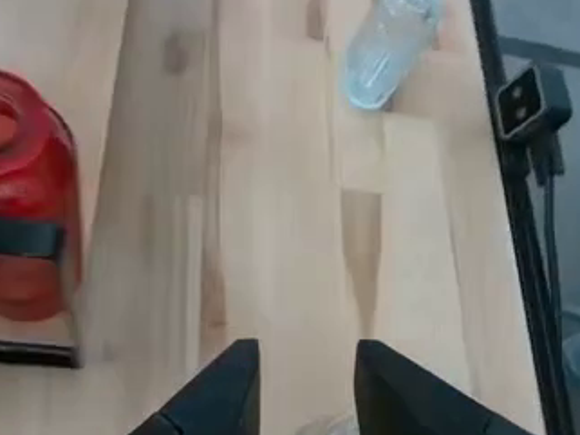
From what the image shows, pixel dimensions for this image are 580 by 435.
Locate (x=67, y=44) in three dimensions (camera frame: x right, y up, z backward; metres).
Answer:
(-0.130, 0.101, -0.344)

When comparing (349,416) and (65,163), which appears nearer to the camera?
(65,163)

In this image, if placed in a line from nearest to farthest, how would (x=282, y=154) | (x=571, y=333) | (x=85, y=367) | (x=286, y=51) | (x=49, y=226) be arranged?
(x=49, y=226), (x=85, y=367), (x=282, y=154), (x=286, y=51), (x=571, y=333)

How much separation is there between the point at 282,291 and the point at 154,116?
14.5 cm

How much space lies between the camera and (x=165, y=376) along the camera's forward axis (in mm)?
322

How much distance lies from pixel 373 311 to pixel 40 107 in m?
0.255

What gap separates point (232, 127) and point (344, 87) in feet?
0.323

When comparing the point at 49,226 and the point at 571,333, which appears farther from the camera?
the point at 571,333

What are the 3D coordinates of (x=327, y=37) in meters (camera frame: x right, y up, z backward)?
(0.028, 0.139, -0.468)

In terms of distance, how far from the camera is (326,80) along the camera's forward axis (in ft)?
1.474

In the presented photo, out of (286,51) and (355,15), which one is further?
(355,15)

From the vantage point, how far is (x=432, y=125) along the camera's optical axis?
461 millimetres

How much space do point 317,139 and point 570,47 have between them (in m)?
1.817

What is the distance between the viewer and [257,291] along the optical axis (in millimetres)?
361

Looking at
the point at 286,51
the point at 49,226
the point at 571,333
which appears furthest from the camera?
the point at 571,333

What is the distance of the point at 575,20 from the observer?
201.2cm

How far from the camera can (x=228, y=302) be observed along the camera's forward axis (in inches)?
13.87

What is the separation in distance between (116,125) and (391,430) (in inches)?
13.23

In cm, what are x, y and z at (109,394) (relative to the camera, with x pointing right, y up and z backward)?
(-9.9, -9.7, -30.9)

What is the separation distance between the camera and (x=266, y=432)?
1.068ft

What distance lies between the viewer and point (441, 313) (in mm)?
393

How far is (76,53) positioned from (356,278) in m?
0.220

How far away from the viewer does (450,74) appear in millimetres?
490
